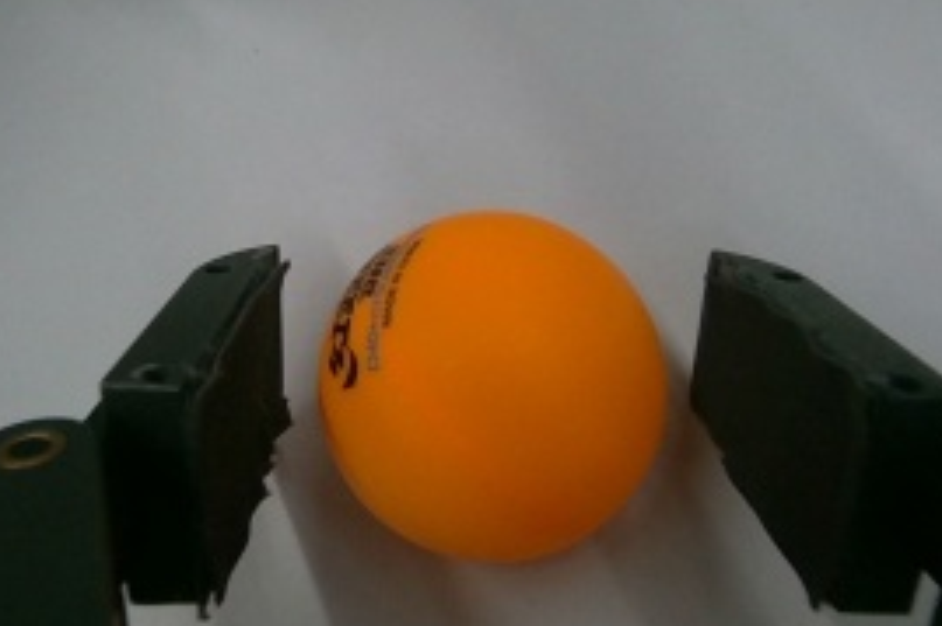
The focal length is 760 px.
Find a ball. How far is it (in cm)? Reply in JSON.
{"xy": [495, 382], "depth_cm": 7.4}
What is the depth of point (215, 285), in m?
0.08
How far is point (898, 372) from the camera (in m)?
0.07
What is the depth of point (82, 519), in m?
0.05
